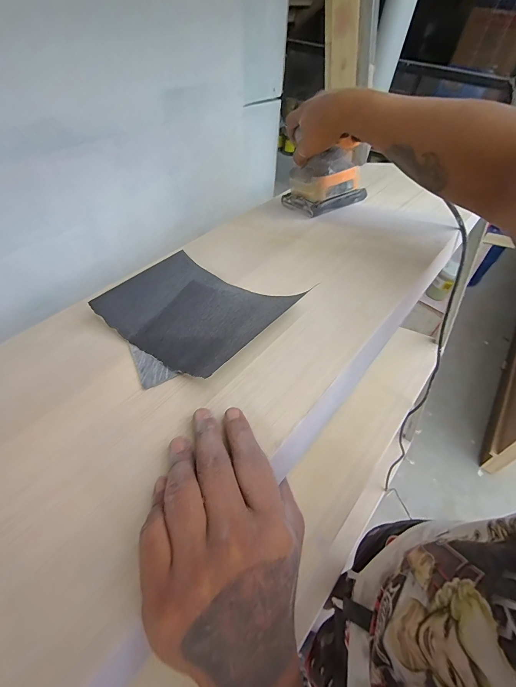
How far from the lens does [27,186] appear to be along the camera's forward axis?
1.344 feet

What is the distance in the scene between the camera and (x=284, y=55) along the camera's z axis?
61.4cm

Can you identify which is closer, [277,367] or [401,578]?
[277,367]

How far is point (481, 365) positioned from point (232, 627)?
197.0 centimetres

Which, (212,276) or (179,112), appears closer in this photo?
(212,276)

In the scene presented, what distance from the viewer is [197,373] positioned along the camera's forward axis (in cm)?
25.9

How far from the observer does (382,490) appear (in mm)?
1029

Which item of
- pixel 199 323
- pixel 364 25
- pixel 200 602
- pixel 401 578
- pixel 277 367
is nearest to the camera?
pixel 200 602

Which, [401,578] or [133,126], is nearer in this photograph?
[401,578]

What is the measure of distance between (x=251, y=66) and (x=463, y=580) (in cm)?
80.7

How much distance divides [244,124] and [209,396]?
0.619 meters

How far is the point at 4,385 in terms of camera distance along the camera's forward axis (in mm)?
308

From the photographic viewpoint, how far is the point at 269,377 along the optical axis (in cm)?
26.3

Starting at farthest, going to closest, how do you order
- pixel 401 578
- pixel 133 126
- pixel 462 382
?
pixel 462 382 > pixel 133 126 > pixel 401 578

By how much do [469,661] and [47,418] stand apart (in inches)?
15.32

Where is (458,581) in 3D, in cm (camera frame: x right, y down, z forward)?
(18.0, 21.4, 27.5)

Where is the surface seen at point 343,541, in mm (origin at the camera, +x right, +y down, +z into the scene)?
(259, 600, 926)

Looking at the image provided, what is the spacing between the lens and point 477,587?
0.251 m

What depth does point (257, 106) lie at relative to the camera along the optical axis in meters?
0.623

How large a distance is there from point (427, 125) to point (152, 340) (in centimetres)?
35.3

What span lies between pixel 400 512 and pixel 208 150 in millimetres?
1367

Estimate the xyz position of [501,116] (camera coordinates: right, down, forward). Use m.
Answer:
(0.208, -0.195, 0.263)

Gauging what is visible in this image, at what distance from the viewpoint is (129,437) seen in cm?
24.0
